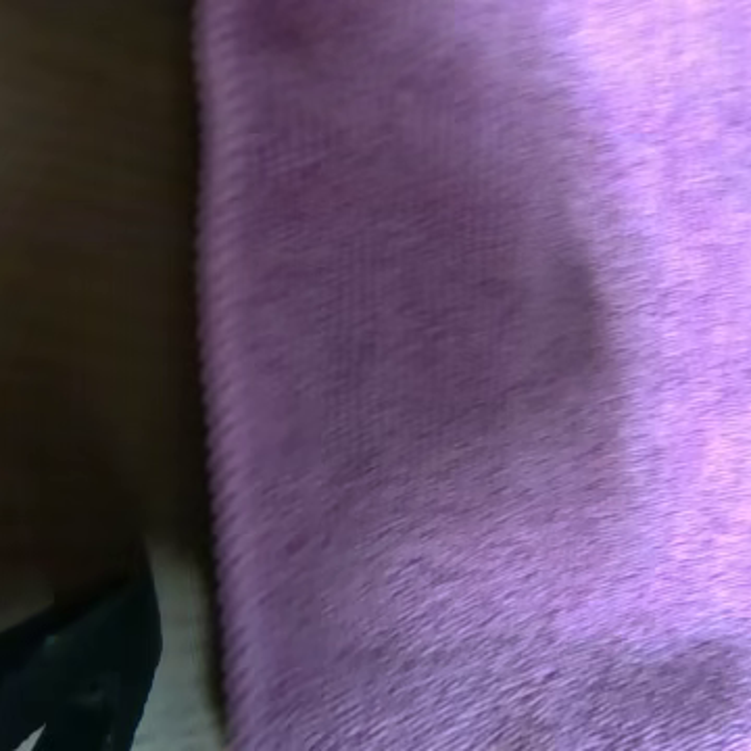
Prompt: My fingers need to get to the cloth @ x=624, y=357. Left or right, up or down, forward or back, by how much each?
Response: Right by 35 mm, up by 13 mm, forward by 59 mm

